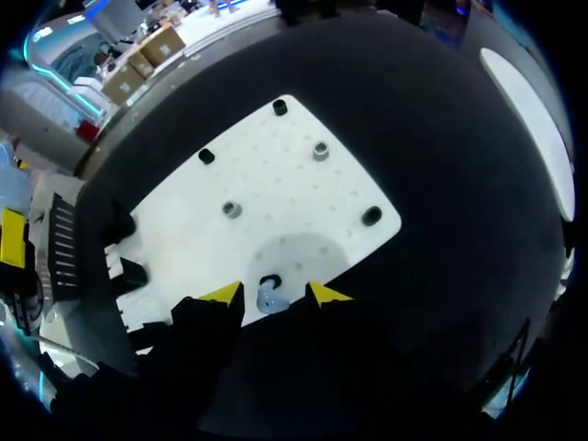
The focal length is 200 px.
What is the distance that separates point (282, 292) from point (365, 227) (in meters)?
0.071

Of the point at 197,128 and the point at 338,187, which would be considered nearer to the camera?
the point at 338,187

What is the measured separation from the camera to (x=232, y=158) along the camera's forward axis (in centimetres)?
15.9

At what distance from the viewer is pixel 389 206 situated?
0.122 metres

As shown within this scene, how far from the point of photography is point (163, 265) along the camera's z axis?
0.151m

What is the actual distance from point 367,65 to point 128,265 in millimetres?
327

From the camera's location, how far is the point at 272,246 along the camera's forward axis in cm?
13.4

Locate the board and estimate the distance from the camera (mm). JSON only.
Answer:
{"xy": [277, 184], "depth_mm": 144}

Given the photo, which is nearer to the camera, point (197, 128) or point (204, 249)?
point (204, 249)

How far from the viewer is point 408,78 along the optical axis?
5.92 inches

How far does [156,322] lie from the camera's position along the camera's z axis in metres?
0.128

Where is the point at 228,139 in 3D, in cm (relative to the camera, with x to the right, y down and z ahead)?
(-5.0, -7.0, 16.7)

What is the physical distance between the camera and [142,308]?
147 millimetres

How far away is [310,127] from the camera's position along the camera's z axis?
0.151m

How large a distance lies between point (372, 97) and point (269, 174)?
13.1 cm

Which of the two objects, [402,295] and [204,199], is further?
[204,199]

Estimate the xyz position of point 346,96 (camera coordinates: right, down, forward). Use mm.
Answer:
(64, -117, 159)

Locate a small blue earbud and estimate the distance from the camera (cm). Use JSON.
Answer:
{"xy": [268, 296], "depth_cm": 10.0}

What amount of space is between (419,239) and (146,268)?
242 millimetres
